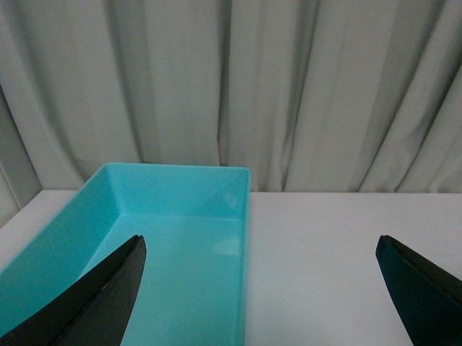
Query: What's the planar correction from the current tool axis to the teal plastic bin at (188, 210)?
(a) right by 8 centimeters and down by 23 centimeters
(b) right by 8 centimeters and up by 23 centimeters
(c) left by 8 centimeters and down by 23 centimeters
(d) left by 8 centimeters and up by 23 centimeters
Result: (c)
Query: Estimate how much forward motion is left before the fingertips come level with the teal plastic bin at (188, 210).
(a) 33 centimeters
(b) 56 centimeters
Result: (a)
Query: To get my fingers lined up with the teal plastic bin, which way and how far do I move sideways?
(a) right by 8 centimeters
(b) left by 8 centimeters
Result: (b)
